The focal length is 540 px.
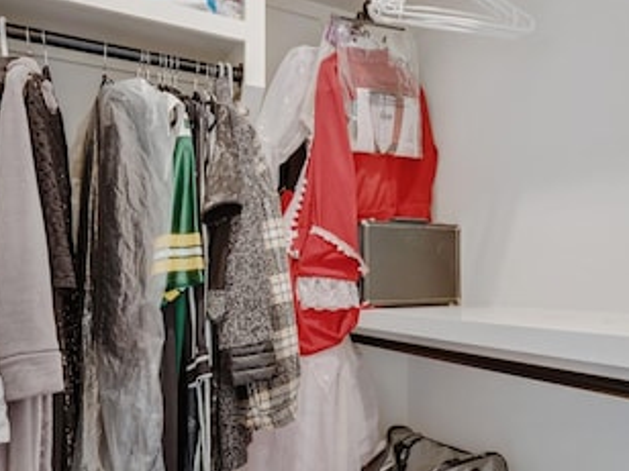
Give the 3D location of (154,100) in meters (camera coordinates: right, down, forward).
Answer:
(-0.32, -0.28, 1.29)

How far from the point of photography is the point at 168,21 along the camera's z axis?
4.65 ft

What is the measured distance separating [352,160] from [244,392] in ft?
2.29

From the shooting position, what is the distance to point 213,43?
1540mm

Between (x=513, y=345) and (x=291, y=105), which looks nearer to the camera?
(x=513, y=345)

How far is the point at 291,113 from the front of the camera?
5.19 feet

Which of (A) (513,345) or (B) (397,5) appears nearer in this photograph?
(A) (513,345)

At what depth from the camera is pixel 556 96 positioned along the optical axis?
1.34 m

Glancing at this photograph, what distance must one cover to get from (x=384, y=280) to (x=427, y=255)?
16 cm

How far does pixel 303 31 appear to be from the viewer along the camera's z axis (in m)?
1.97

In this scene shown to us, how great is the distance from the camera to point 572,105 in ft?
4.25

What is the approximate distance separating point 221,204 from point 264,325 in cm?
28

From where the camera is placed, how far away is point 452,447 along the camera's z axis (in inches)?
64.2

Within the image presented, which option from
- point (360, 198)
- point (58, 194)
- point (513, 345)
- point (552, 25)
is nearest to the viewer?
point (513, 345)

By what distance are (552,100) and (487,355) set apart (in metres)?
0.69

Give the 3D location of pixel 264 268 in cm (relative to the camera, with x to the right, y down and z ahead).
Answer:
(-10, 8, 129)

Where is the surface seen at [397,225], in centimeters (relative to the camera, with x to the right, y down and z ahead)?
(26, -3, 162)

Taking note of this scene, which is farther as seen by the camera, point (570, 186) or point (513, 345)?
point (570, 186)

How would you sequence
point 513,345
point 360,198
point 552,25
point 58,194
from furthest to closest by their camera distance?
point 360,198
point 552,25
point 58,194
point 513,345

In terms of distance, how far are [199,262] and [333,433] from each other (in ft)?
2.14

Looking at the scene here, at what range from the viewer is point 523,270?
142 cm

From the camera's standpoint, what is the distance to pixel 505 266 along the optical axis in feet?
4.88

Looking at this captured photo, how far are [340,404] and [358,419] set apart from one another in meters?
0.08
